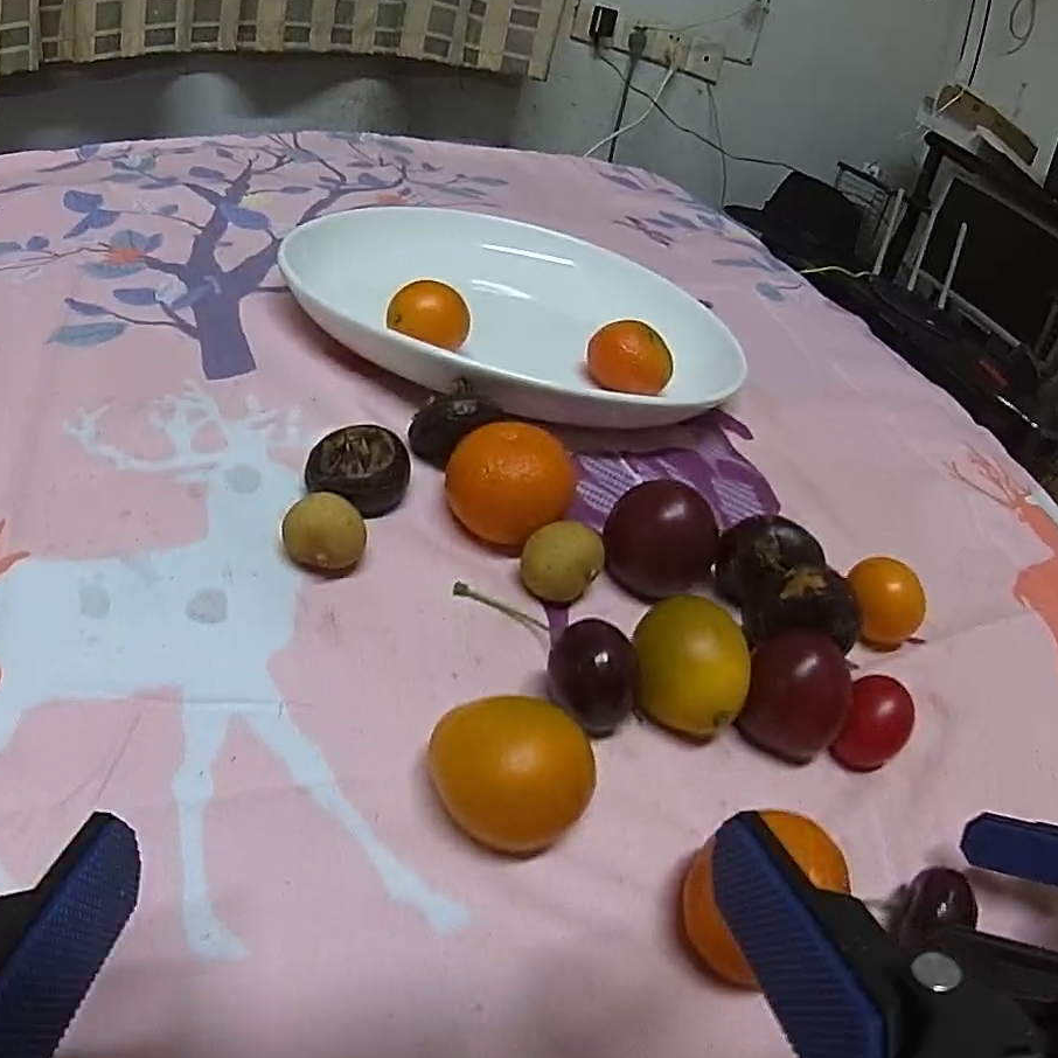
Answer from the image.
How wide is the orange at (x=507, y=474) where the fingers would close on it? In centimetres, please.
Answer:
4.5cm
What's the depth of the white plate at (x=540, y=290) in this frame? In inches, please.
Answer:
16.4in
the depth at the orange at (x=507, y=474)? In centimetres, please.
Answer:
23.4cm
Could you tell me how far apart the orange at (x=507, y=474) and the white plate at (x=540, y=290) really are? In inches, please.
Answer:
9.7in
